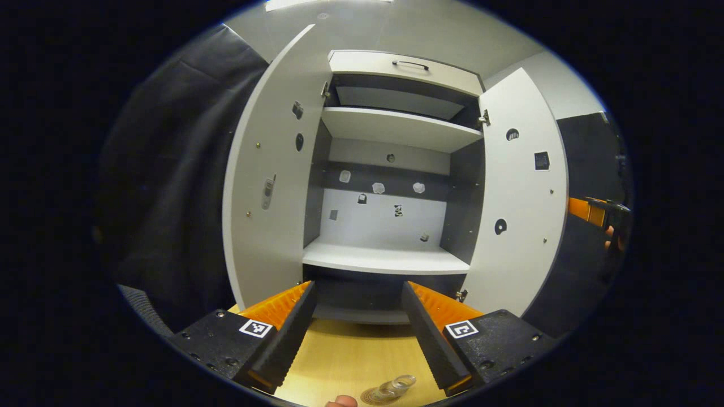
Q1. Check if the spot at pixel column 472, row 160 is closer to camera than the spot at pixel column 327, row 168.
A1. Yep.

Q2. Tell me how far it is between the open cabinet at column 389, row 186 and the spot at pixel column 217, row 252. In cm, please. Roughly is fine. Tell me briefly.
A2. 76 centimetres

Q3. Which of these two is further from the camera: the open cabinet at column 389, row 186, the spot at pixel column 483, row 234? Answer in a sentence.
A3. The open cabinet at column 389, row 186, it's more distant.

